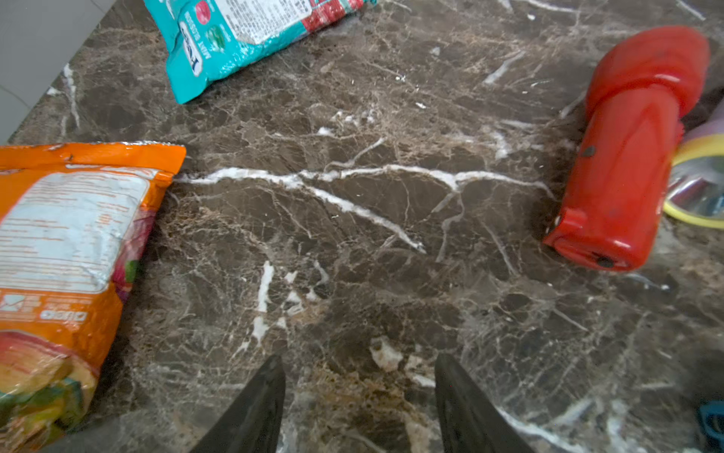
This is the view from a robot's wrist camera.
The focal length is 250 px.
Q1. Measure how far pixel (602, 94) and pixel (540, 333) are from each other. Report lengths in cm.
A1. Roughly 13.0 cm.

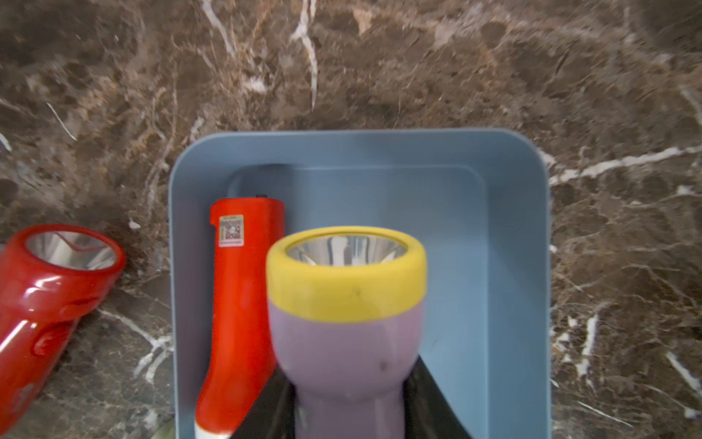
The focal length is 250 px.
Q2. Measure how far pixel (453, 122) and pixel (531, 183) are from each other. Report lengths in cm.
A2. Roughly 5.9 cm.

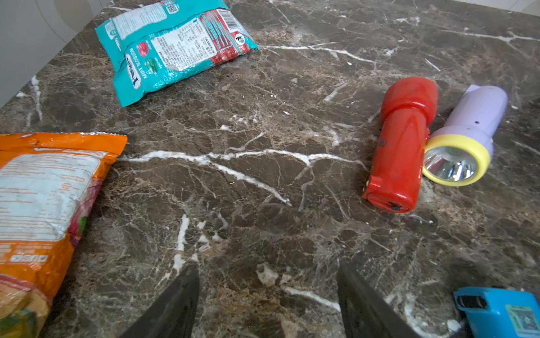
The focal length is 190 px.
Q3. Measure how far pixel (247, 292) and pixel (115, 175) are from each other. Report lengths in cm.
A3. Roughly 14.9 cm.

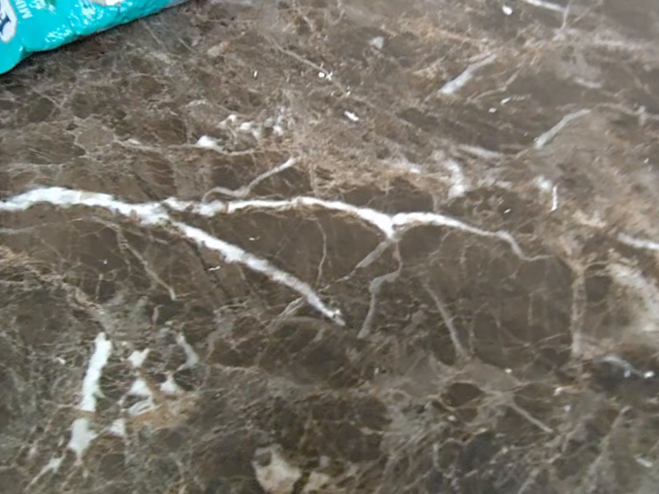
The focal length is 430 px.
Q4. Measure how far pixel (633, 400) and pixel (133, 323) are from each other. Report lengths in cm.
A4. Roughly 19.6 cm.

